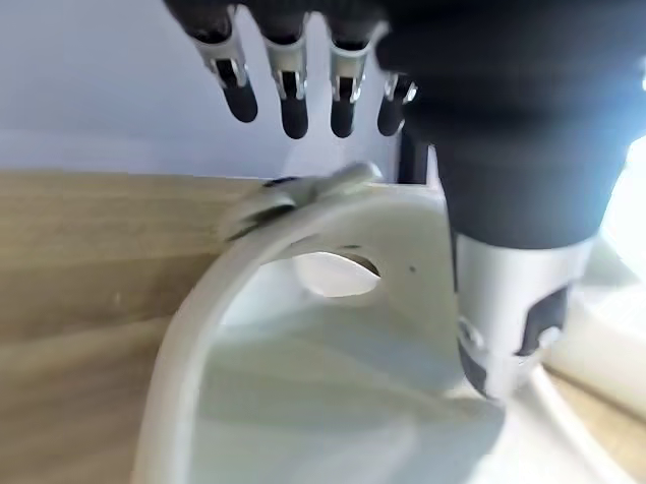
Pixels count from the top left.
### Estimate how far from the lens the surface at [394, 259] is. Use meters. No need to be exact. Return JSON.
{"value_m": 0.16}

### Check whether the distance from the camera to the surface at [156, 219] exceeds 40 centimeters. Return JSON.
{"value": false}

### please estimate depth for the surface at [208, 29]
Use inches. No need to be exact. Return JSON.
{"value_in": 4}

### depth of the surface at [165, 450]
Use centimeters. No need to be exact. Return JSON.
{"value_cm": 9}

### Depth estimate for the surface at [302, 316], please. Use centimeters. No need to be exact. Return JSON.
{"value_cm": 17}

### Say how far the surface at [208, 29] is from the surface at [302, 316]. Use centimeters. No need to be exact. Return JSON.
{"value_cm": 13}

